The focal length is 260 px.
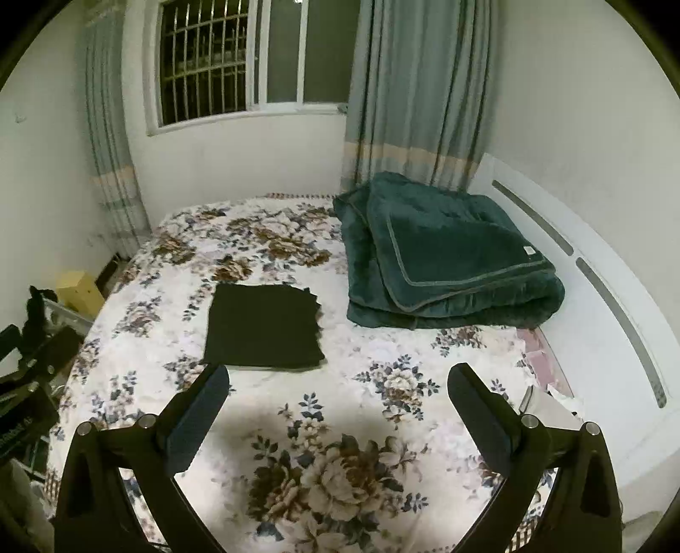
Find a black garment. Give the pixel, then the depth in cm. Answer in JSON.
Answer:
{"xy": [263, 325], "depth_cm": 73.9}

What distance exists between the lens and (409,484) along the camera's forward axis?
497 mm

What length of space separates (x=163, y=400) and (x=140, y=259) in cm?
78.7

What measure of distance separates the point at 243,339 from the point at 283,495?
43.0 cm

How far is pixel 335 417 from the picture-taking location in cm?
63.1

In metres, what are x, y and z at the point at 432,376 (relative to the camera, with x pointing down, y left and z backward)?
(0.263, -0.286, -0.738)

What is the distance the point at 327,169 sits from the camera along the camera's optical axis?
5.172 ft

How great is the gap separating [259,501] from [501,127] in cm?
188.5

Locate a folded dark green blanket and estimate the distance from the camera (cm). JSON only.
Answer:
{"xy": [442, 255], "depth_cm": 77.5}

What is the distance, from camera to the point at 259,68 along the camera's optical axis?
120.5 centimetres

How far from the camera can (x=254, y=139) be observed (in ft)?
4.681

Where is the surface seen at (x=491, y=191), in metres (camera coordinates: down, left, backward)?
(-0.527, -0.840, -1.210)

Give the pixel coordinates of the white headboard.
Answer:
(595, 297)

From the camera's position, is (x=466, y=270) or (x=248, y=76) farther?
(x=248, y=76)

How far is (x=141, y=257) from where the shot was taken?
1.046 meters

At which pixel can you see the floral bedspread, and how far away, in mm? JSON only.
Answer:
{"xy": [382, 383], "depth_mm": 719}

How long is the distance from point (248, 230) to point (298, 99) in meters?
0.941

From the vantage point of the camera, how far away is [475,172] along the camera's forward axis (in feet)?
4.523

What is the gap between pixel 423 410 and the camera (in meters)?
0.655

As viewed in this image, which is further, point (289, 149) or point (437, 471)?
point (289, 149)

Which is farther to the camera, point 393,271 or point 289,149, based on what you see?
point 289,149
